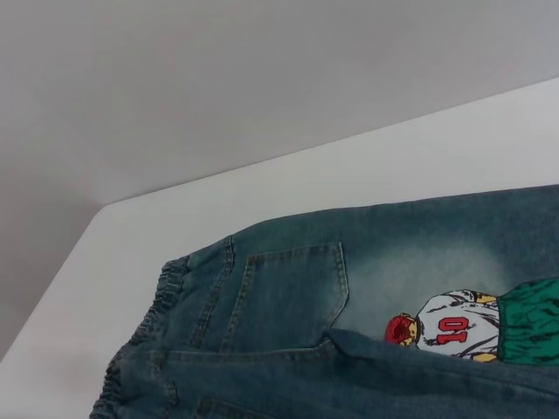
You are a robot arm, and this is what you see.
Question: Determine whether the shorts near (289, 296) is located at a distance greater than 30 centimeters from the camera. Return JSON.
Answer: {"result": true}

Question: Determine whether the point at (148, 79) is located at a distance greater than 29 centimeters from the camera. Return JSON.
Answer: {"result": true}

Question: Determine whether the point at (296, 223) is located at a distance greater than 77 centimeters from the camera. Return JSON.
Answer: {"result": false}

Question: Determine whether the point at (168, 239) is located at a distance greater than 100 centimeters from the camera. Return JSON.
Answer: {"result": false}

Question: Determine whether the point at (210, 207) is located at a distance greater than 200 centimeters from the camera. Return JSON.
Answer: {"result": false}

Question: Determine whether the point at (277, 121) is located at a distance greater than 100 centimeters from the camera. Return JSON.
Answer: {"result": false}

